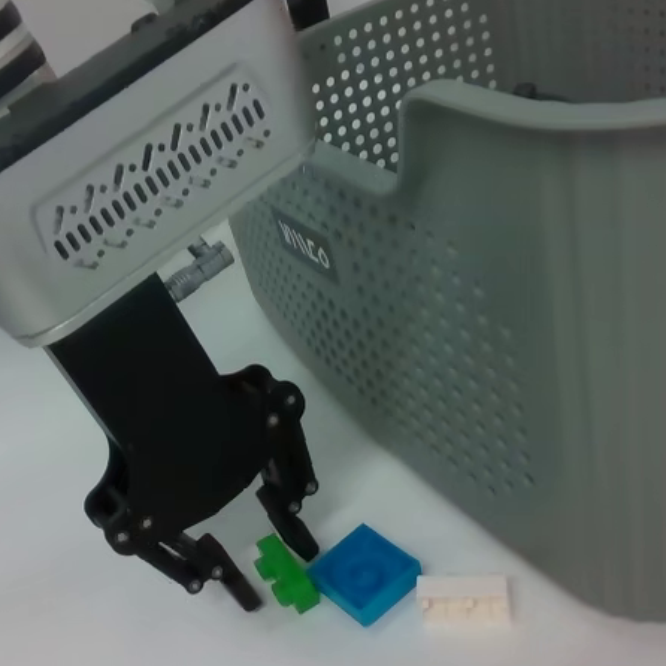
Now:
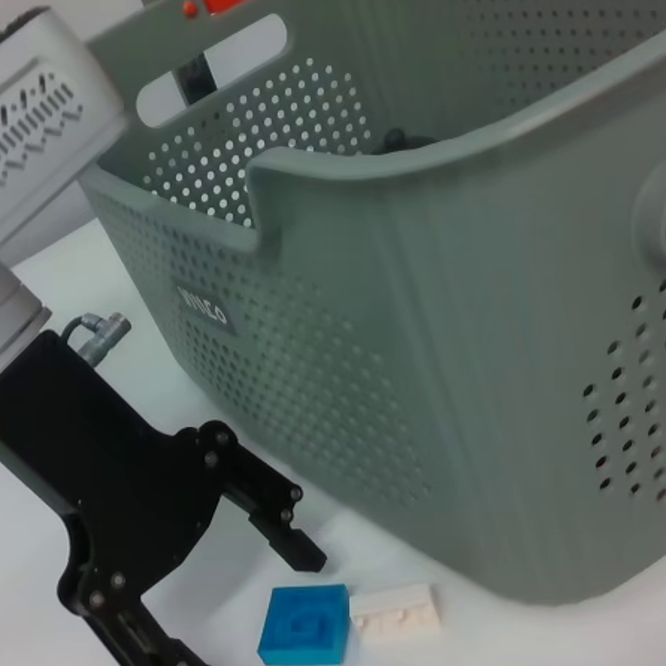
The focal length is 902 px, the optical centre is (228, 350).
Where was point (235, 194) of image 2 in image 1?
[341, 130]
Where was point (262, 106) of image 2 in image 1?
[386, 38]
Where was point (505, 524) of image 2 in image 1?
[612, 533]
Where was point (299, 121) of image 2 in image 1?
[423, 59]
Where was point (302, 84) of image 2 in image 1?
[433, 19]
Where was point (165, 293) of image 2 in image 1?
[260, 226]
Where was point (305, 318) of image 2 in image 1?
[427, 277]
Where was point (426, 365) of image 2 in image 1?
[566, 350]
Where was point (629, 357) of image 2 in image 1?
out of view
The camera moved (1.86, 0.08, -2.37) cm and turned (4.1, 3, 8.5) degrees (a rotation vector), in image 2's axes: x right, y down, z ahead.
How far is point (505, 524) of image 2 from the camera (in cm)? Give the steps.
In image 1: (612, 533)
Lens distortion: small
Corrected for the turn = (612, 533) rotated by (-4.1, -3, -8.5) degrees = (590, 541)
Parallax in x = 590 - 505 = 85 px
Pixels from centre = 590 - 228 = 362 px
Depth = (focal length · move right - pixels from centre · move ahead) / parallax = (902 · 1.86 - 362 · (-2.37)) / 85 = (1677.72 - (-857.94)) / 85 = 2535.66 / 85 = 29.8 cm
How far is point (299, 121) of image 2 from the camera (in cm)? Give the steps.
In image 1: (423, 59)
Lens distortion: small
Corrected for the turn = (423, 59) rotated by (-4.1, -3, -8.5) degrees = (332, 110)
Parallax in x = 332 - 299 = 33 px
Pixels from centre = 332 - 228 = 104 px
Depth = (focal length · move right - pixels from centre · move ahead) / parallax = (902 · 1.86 - 104 · (-2.37)) / 33 = (1677.72 - (-246.48)) / 33 = 1924.2 / 33 = 58.3 cm
